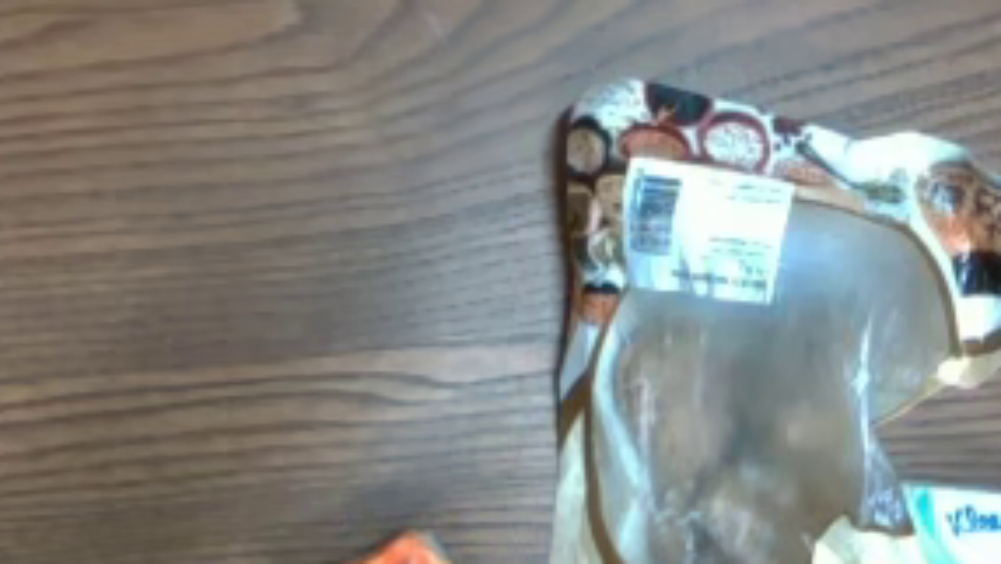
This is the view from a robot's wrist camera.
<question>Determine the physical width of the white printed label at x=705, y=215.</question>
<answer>47 millimeters.</answer>
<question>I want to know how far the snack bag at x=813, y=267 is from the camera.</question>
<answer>310 millimeters.</answer>
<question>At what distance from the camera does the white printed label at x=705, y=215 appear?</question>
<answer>325 millimeters.</answer>
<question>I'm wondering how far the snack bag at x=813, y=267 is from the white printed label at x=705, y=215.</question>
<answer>33 millimeters.</answer>
